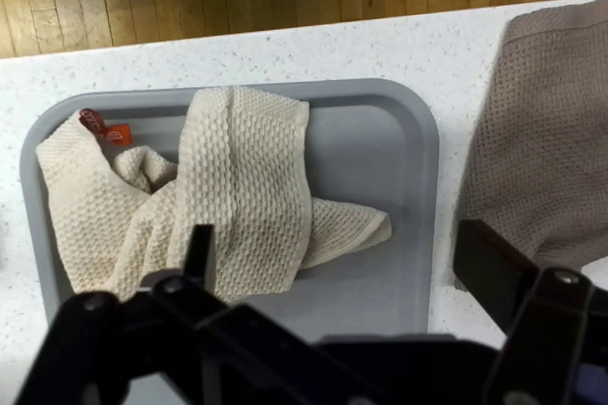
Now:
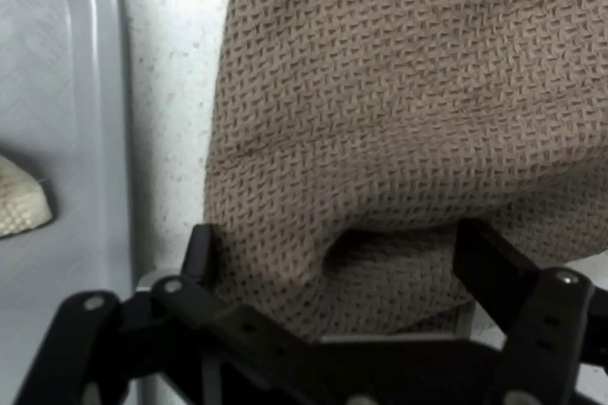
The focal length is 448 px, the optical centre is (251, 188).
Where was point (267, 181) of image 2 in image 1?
[501, 220]
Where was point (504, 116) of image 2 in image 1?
[605, 186]
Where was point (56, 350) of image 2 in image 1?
on the gripper
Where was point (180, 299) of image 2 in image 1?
on the gripper
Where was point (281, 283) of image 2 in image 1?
hidden
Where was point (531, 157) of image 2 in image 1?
out of view
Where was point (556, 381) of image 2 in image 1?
on the gripper
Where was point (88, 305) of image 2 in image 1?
on the gripper
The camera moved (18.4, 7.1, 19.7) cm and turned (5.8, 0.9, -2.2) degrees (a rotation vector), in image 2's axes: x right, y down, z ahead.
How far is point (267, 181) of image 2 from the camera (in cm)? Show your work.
In image 1: (501, 220)
Lens distortion: small
Corrected for the turn = (501, 220) rotated by (-5.8, -0.9, 2.2) degrees = (493, 275)
Disparity in x = 493 - 267 = 226 px
Pixels from centre = 493 - 251 = 242 px
Depth = (focal length · move right - pixels from centre · move ahead) / disparity = (448 · 18.4 - 242 · 19.7) / 226 = (8243.2 - 4767.4) / 226 = 3475.8 / 226 = 15.4 cm
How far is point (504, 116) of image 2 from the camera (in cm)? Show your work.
In image 1: (605, 186)
Lens distortion: small
Corrected for the turn = (605, 186) rotated by (-5.8, -0.9, 2.2) degrees = (595, 245)
Disparity in y = 245 - 116 = 129 px
Pixels from centre = 245 - 188 = 57 px
Depth = (focal length · move down - pixels from centre · move ahead) / disparity = (448 · 7.1 - 57 · 19.7) / 129 = (3180.8 - 1122.9) / 129 = 2057.9 / 129 = 16.0 cm
